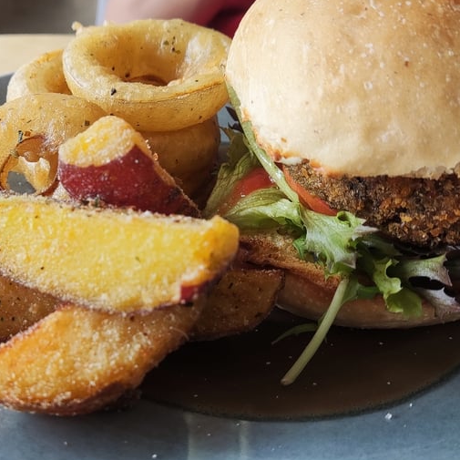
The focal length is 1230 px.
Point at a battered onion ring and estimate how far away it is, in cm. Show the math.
Position in the image: (150, 72)
Endpoints: (63, 61), (223, 79)
Size in pixels = √((223 − 63)² + (79 − 61)²) = 161 px
Actual size ≈ 5.9 cm
Depth = focal length × actual size ÷ size in pixels = 1230 × 5.9 ÷ 161 = 45.1 cm
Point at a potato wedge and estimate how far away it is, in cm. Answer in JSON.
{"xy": [83, 247], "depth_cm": 34.4}
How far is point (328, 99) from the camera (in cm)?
38.9
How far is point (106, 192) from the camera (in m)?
0.36
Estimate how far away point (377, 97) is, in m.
0.39
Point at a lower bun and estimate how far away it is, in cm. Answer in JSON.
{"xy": [322, 289], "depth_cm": 41.7}
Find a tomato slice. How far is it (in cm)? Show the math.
Position in the image: (265, 182)
Endpoints: (236, 186), (335, 209)
Size in pixels = √((335 − 236)² + (209 − 186)²) = 102 px
Actual size ≈ 3.7 cm
Depth = focal length × actual size ÷ size in pixels = 1230 × 3.7 ÷ 102 = 44.6 cm
